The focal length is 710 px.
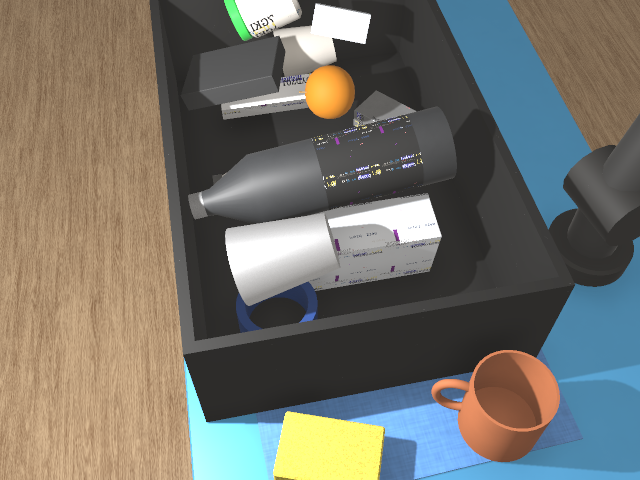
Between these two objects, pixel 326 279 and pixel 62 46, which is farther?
pixel 62 46

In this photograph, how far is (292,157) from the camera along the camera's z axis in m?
0.805

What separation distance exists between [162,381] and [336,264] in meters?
0.861

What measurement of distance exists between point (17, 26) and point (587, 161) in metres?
1.968

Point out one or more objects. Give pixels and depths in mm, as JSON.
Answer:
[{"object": "bottle", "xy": [334, 170], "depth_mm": 800}, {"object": "cup", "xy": [280, 255], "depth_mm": 763}]

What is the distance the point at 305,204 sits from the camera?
0.812m

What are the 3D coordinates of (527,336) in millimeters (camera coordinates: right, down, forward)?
(235, 109, 801)

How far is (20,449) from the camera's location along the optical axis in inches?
56.17

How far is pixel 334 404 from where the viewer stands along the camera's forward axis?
827 millimetres

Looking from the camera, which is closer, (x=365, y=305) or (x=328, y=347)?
(x=328, y=347)

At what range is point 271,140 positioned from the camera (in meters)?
1.075

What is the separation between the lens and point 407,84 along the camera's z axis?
1.148 m

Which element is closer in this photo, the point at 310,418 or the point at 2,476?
the point at 310,418

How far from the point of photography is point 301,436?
30.04 inches

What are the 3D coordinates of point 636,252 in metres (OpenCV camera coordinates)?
(0.428, 0.017, 0.957)

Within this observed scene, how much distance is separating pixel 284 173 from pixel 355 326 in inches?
7.97

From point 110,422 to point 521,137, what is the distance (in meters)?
0.988

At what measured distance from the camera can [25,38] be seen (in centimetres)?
219.4
